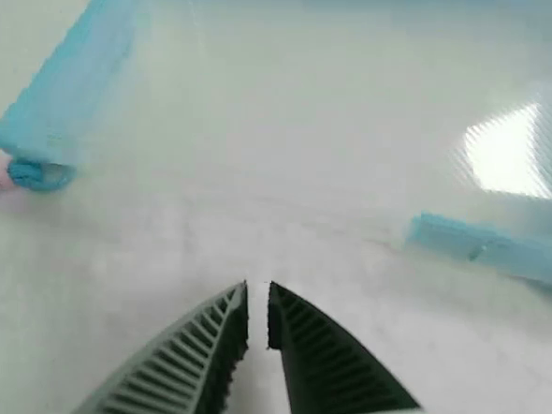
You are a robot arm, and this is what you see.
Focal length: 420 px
What's the z-distance of the surface at (233, 345) from the camera (m)? Roughly is fine.
0.12 metres
Is distance camera to the surface at (27, 121) smaller than 0.4 metres?
yep
Is the surface at (220, 193) more distant from the camera than 0.1 metres?
yep
